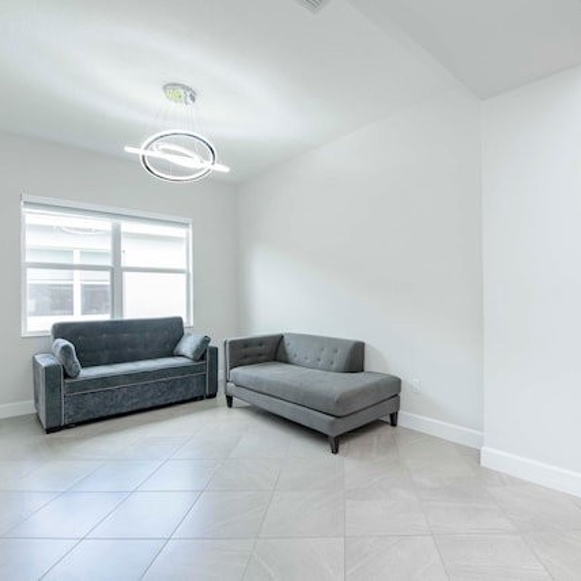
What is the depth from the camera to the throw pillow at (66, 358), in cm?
331.2
